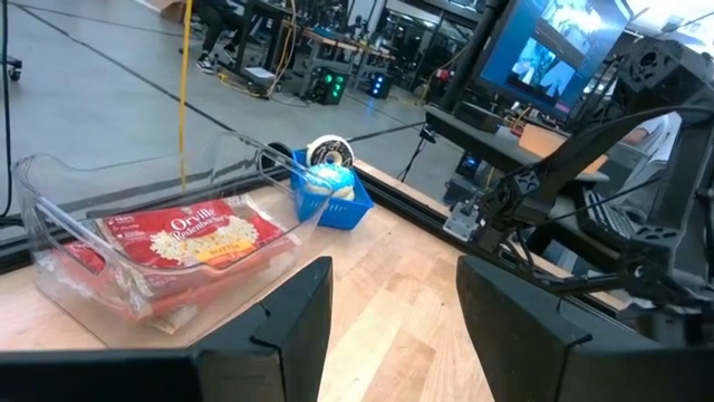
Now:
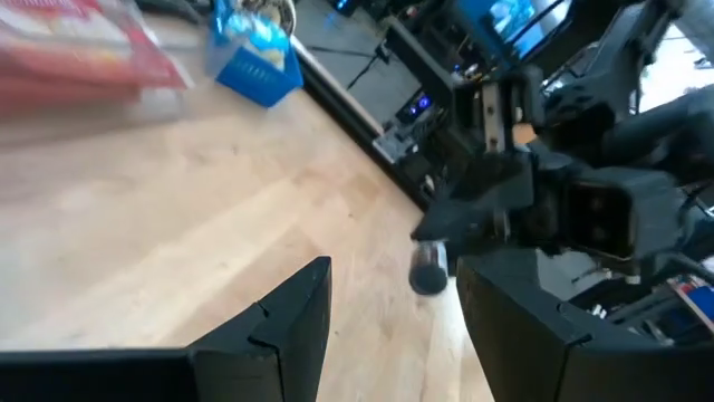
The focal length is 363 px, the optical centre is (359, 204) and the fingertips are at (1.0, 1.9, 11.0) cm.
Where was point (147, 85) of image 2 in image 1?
[273, 256]
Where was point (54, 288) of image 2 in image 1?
out of view
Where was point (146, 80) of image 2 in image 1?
[272, 253]
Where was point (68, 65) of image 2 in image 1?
[229, 263]
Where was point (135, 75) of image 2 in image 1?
[265, 253]
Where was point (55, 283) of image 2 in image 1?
out of view
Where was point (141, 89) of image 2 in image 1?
[270, 260]
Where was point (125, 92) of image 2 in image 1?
[261, 265]
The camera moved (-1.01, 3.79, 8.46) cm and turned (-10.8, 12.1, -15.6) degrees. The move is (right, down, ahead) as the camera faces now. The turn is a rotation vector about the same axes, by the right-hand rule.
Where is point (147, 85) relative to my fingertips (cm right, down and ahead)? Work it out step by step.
Match in image 1: (273, 256)
Lens distortion: small
With the camera's turn undone = (273, 256) rotated by (10.8, -12.1, 15.6) degrees = (185, 151)
Parallax in y = 151 - 85 = 66 px
Pixels from centre = 151 - 204 = -53 px
Depth = (focal length · move down - pixels from centre · move ahead) / parallax = (363 · 3.79 - (-53) · 8.46) / 66 = (1375.77 - (-448.38)) / 66 = 1824.15 / 66 = 27.6 cm
Right of the camera ≈ -16.3 cm
Down from the camera ≈ -9.2 cm
From the fingertips = (right, down, depth) - fingertips = (-16.3, -9.2, 27.6) - (1.0, 1.9, 11.0) = (-17.3, -11.1, 16.6) cm
Between the fingers? no
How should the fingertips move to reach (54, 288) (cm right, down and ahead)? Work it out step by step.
Match in image 1: out of view, so can't triangulate
Depth ≈ 18.1 cm
Right of the camera ≈ -15.5 cm
Down from the camera ≈ 4.3 cm
From the fingertips = (right, down, depth) - fingertips = (-15.5, 4.3, 18.1) - (1.0, 1.9, 11.0) = (-16.5, 2.4, 7.1) cm
Between the fingers? no
